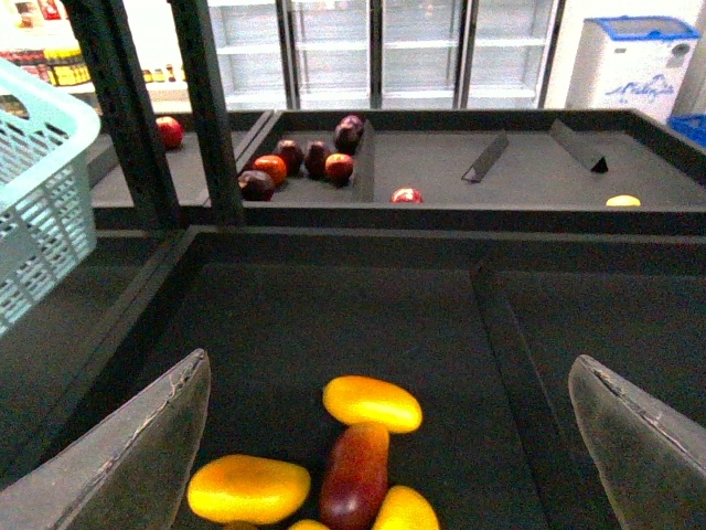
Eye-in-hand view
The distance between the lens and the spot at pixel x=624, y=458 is 8.2 cm.
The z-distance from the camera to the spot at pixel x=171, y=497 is 8.3 cm.
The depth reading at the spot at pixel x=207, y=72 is 67.8 cm.
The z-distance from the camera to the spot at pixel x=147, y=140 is 73.9 cm.
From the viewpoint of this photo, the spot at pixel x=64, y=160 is 38.2 cm away.
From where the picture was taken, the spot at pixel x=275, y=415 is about 55.6 cm away.
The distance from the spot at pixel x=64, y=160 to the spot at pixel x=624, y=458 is 44.8 cm.
